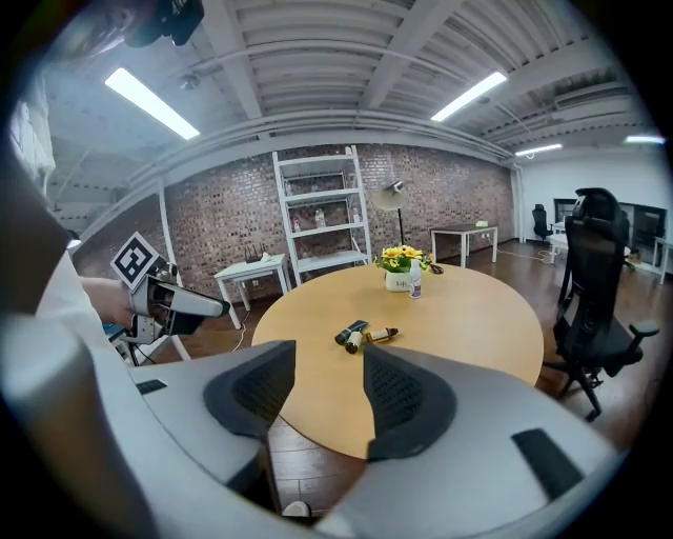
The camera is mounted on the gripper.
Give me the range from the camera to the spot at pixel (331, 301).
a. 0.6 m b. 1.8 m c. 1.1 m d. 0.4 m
a

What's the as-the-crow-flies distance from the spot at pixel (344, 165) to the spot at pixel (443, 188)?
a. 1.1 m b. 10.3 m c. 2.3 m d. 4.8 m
c

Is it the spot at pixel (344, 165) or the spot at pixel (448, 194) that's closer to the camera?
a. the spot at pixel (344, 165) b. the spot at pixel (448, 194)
a

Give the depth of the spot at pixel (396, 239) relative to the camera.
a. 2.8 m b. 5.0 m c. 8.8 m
a

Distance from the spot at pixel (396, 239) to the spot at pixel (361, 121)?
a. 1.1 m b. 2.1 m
b

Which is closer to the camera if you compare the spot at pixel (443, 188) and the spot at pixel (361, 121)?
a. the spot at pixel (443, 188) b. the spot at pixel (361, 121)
b

